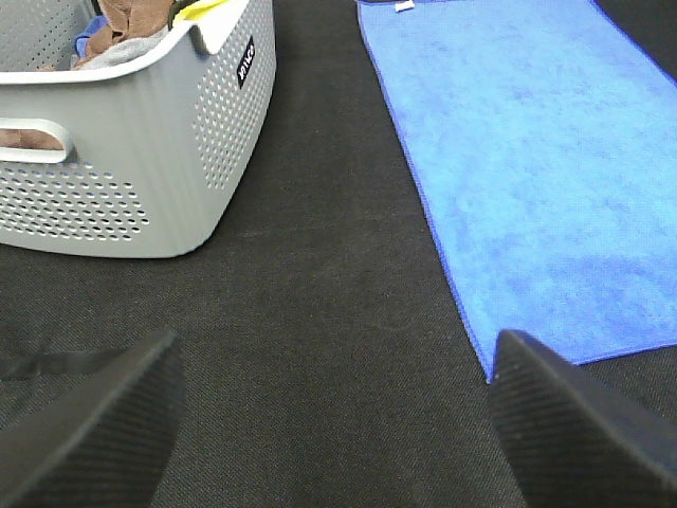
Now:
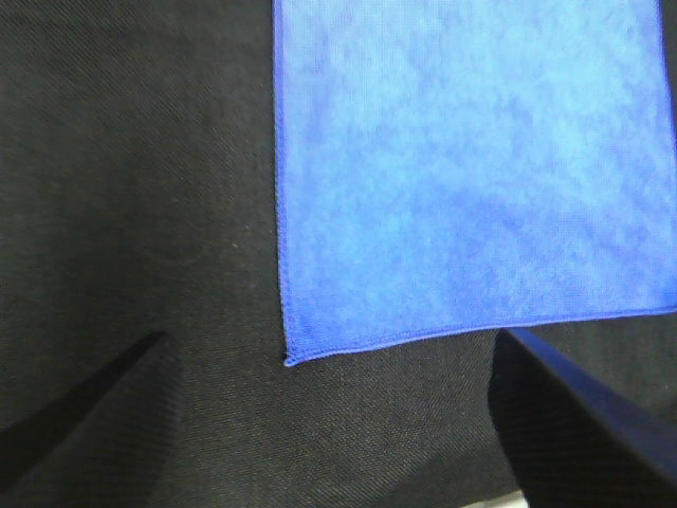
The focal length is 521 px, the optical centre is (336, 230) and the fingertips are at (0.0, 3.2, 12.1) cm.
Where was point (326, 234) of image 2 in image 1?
[491, 301]
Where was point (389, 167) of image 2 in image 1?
[523, 255]
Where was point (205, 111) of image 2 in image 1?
[395, 250]
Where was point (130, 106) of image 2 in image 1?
[353, 254]
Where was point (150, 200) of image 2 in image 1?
[374, 298]
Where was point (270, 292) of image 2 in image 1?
[462, 340]
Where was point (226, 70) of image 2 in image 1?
[401, 229]
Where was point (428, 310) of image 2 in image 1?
[594, 341]
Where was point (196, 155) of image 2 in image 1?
[394, 271]
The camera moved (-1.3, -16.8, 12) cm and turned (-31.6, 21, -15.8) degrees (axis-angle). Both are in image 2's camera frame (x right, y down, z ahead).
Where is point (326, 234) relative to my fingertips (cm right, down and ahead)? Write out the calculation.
Match in image 1: (491, 301)
Lens distortion: small
Without the rotation = (491, 301) rotated by (31.6, -21, 15.8) degrees = (313, 18)
Parallax in y = 18 − 234 = -216 px
Pixels from centre = 18 − 230 = -212 px
Depth = (focal length × move down − pixels from centre × move ahead) ÷ parallax = (521 × (-16.8) − (-212) × 12) ÷ (-216) = (-8752.8 − (-2544)) ÷ (-216) = -6208.8 ÷ (-216) = 28.7 cm
Right of the camera = (x − centre x) × depth ÷ focal length = (326 − 336) × 28.7 ÷ 521 = -0.6 cm
Down from the camera = (y − centre y) × depth ÷ focal length = (234 − 230) × 28.7 ÷ 521 = 0.2 cm
Offset = (right, down, depth) − fingertips = (-0.6, 0.2, 28.7) − (0.0, 3.2, 12.1) = (-0.6, -3.0, 16.6) cm
Between the fingers? no
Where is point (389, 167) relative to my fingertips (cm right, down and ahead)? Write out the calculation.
Match in image 1: (523, 255)
Lens distortion: small
Without the rotation = (523, 255) rotated by (31.6, -21, 15.8) degrees = (359, -19)
Parallax in y = -19 − 167 = -186 px
Pixels from centre = -19 − 230 = -249 px
Depth = (focal length × move down − pixels from centre × move ahead) ÷ parallax = (521 × (-16.8) − (-249) × 12) ÷ (-186) = (-8752.8 − (-2988)) ÷ (-186) = -5764.8 ÷ (-186) = 31.0 cm
Right of the camera = (x − centre x) × depth ÷ focal length = (389 − 336) × 31.0 ÷ 521 = 3.2 cm
Down from the camera = (y − centre y) × depth ÷ focal length = (167 − 230) × 31.0 ÷ 521 = -3.7 cm
Offset = (right, down, depth) − fingertips = (3.2, -3.7, 31.0) − (0.0, 3.2, 12.1) = (3.2, -6.9, 18.9) cm
Between the fingers? no
